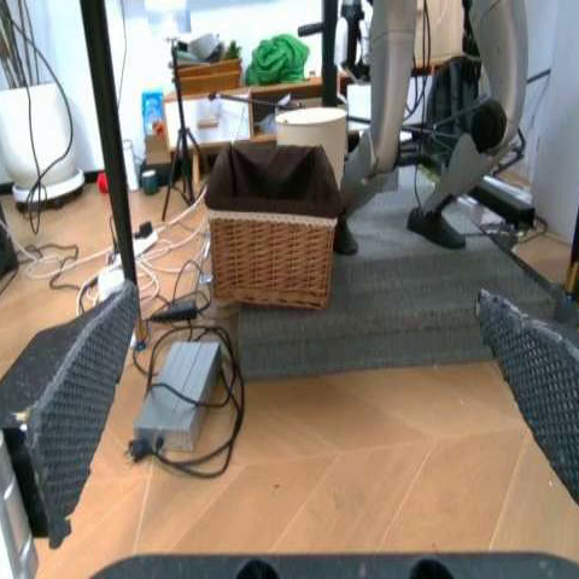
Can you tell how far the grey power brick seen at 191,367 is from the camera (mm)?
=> 977 mm.
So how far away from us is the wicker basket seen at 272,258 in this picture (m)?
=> 0.944 m.
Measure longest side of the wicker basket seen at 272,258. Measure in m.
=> 0.291 m.
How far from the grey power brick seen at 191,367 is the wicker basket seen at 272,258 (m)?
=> 0.288 m.
